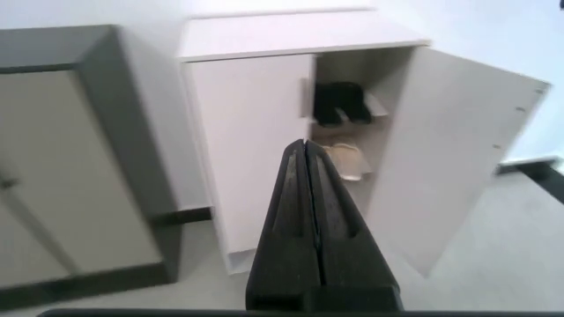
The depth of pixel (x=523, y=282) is 113.6 cm.
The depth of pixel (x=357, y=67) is 95.3 cm.
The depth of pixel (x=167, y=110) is 95.5 cm.
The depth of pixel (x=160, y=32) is 81.0 cm.
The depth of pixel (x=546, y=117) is 131.7 cm.
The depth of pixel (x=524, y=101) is 52.3 cm.
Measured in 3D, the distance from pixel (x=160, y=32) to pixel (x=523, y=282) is 155.0 cm.
